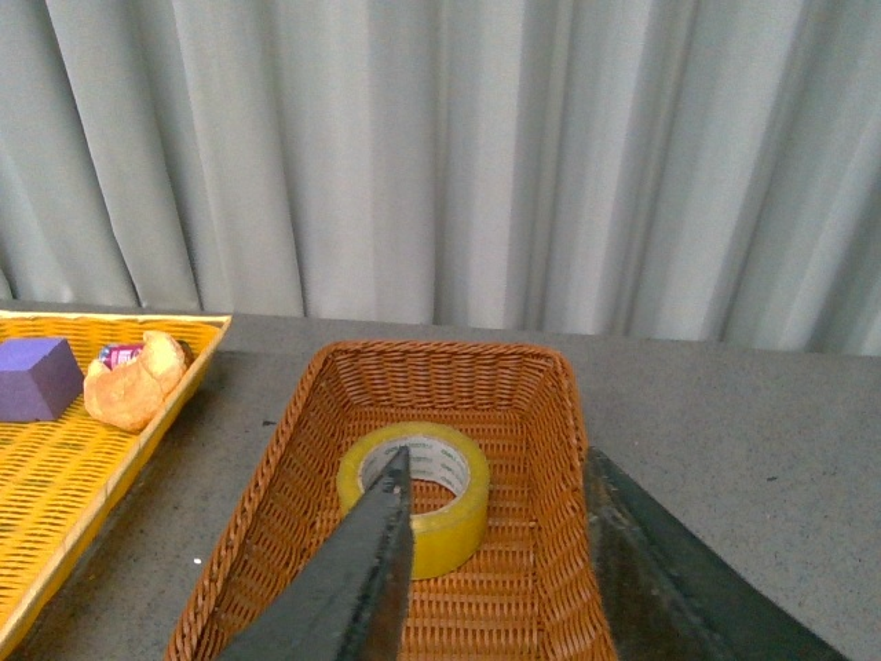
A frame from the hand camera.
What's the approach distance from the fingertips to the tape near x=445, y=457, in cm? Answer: 24.7 cm
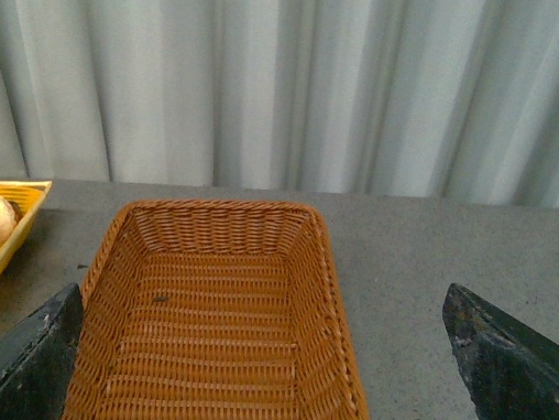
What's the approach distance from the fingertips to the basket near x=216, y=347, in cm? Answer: 21.3 cm
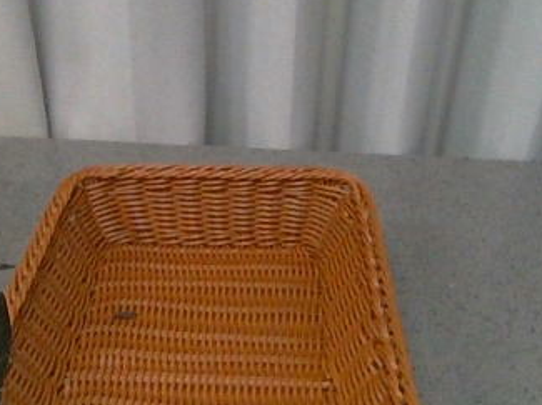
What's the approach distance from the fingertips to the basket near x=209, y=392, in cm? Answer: 21.0 cm
